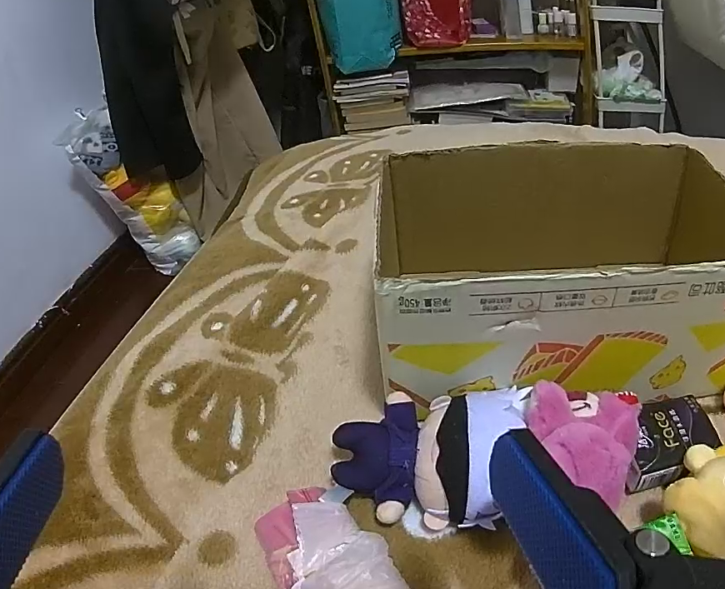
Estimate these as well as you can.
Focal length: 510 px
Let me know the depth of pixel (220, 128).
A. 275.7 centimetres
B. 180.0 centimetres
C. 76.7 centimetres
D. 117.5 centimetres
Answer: D. 117.5 centimetres
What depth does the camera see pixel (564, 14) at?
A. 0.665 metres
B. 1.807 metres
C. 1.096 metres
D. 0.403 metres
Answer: C. 1.096 metres
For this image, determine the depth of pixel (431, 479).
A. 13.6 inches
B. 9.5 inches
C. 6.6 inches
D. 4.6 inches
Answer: B. 9.5 inches
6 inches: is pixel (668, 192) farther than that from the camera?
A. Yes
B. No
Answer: A. Yes
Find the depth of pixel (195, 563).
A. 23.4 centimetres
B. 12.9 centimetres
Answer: A. 23.4 centimetres
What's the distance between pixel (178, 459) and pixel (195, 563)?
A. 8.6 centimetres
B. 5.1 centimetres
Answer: A. 8.6 centimetres
